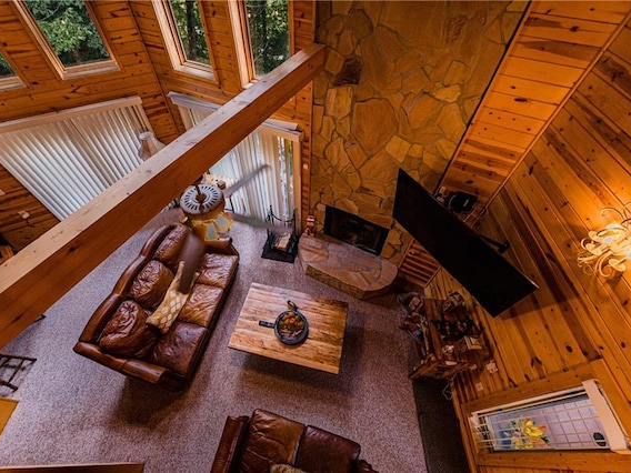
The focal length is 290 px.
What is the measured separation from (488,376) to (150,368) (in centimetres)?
342

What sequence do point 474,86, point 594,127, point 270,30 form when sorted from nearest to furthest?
1. point 594,127
2. point 474,86
3. point 270,30

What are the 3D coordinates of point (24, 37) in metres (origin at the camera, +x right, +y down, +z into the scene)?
(-3.02, -2.07, 2.85)

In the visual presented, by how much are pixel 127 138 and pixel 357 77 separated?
11.3ft

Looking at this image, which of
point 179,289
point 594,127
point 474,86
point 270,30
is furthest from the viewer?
point 179,289

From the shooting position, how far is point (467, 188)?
313 centimetres

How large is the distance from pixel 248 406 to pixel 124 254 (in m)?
3.20

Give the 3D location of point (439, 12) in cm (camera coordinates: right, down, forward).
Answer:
(94, -171, 226)

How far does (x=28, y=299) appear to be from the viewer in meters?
1.08

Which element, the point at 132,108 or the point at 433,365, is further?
the point at 132,108

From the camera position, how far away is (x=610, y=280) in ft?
6.02

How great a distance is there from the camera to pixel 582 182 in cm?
206

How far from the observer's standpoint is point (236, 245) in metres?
4.91

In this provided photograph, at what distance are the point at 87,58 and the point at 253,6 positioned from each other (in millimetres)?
2167

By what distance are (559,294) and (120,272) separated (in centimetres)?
538

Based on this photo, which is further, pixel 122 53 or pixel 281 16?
pixel 122 53

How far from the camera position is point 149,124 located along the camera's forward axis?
13.6 ft

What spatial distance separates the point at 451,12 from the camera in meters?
2.23

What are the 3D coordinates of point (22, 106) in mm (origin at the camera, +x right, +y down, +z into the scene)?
(-3410, -1517, 3194)

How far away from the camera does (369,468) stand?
2.65 metres

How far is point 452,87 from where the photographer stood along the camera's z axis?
2.57 metres

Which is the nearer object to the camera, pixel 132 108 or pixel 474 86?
pixel 474 86

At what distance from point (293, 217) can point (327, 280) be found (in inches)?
45.7
